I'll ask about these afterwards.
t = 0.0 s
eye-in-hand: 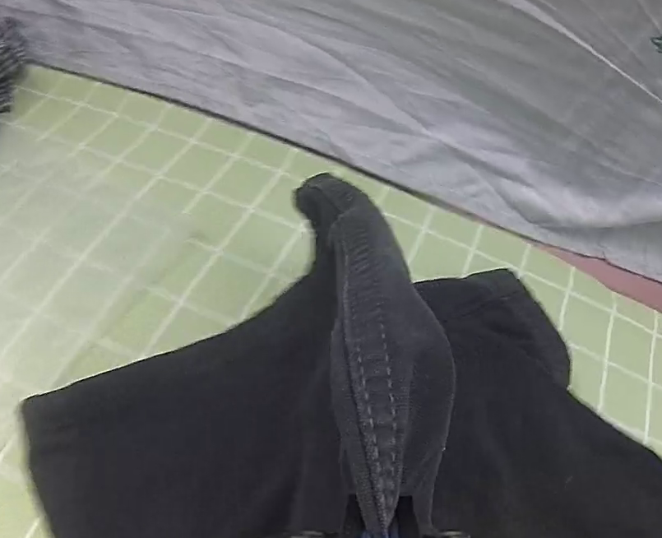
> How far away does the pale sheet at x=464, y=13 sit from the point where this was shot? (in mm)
376 mm
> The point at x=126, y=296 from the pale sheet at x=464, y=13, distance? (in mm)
283 mm
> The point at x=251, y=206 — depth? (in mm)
432 mm
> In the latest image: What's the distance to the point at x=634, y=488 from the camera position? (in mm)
315 mm
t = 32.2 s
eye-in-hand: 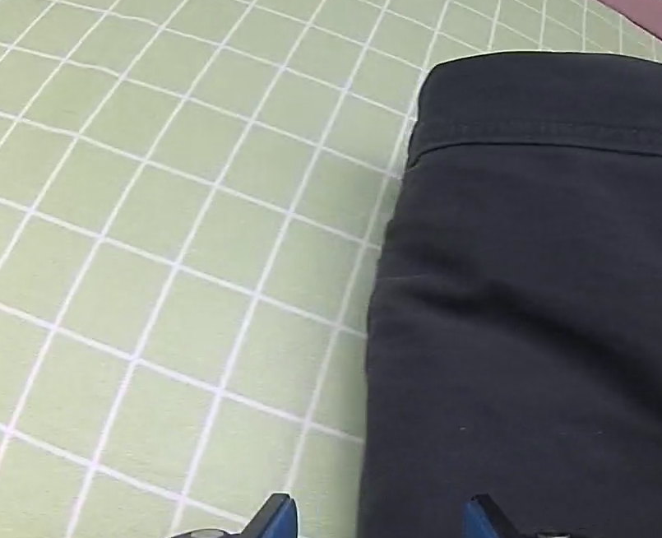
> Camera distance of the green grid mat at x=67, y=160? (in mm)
276 mm
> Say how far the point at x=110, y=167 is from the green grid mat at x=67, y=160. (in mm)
23 mm
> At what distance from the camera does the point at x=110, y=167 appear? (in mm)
280 mm
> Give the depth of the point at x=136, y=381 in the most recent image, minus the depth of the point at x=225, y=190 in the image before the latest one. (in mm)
-203 mm
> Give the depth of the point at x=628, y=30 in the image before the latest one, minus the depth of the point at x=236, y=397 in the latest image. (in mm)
79 mm
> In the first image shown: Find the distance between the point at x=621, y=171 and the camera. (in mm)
382 mm
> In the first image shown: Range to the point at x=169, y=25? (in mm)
475 mm
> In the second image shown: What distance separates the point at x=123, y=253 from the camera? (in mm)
261 mm
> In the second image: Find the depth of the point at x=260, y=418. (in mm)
242 mm
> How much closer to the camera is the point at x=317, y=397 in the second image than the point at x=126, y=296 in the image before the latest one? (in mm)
111 mm
